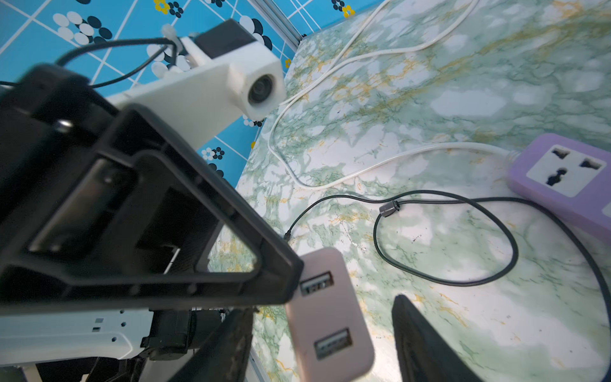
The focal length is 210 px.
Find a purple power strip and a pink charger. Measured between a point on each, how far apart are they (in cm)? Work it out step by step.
Purple power strip: pixel (561, 171), depth ≈ 17.6 cm
Pink charger: pixel (329, 335), depth ≈ 7.0 cm
Difference in the image plane ≈ 20.6 cm
Depth difference = 17.6 - 7.0 = 10.6 cm
Total distance = √(difference in the image plane² + depth difference²) = √(20.6² + 10.6²) = 23.2 cm
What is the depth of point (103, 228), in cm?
7.2
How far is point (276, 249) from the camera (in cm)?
7.4
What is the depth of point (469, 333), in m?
0.20
